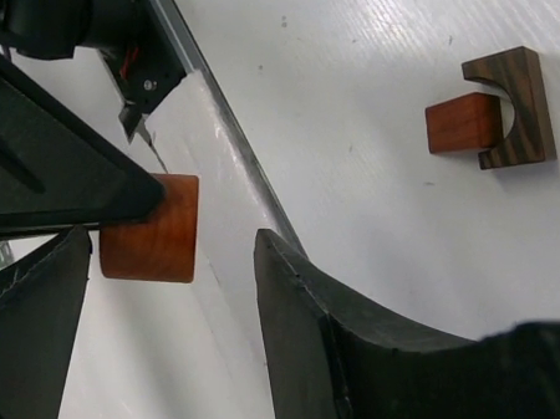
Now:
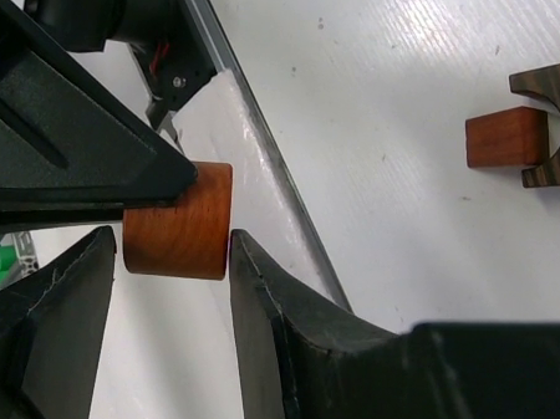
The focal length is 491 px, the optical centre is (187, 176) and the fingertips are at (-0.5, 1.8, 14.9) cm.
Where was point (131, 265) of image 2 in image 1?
[108, 272]
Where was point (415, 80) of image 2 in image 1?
[376, 72]
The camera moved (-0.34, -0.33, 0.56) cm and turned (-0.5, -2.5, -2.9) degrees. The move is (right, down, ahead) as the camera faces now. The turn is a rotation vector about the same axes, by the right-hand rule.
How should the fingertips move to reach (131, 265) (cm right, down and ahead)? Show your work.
Same point in image 1: (108, 272)
Lens distortion: small
With the camera's turn undone = (108, 272) rotated by (0.5, 2.5, 2.9) degrees = (125, 263)
Parallax in x = 125 − 131 = -6 px, too small to triangulate
Depth ≈ 14.6 cm
Right of the camera = (x − centre x) × depth / focal length = (131 − 187) × 14.6 / 491 = -1.7 cm
Down from the camera = (y − centre y) × depth / focal length = (265 − 176) × 14.6 / 491 = 2.6 cm
From the fingertips = (right, down, depth) − fingertips = (-1.7, 2.6, 14.6) − (-0.5, 1.8, 14.9) = (-1.2, 0.8, -0.3) cm
Between the fingers? yes
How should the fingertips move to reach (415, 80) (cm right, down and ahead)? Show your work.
Same point in image 1: (376, 72)
Lens distortion: small
With the camera's turn undone = (376, 72) rotated by (0.5, 2.5, 2.9) degrees = (407, 76)
Parallax in x = 407 − 415 = -8 px, too small to triangulate
Depth ≈ 31.8 cm
Right of the camera ≈ 14.9 cm
Down from the camera ≈ -6.3 cm
From the fingertips = (right, down, depth) − fingertips = (14.9, -6.3, 31.8) − (-0.5, 1.8, 14.9) = (15.4, -8.1, 16.9) cm
Between the fingers? no
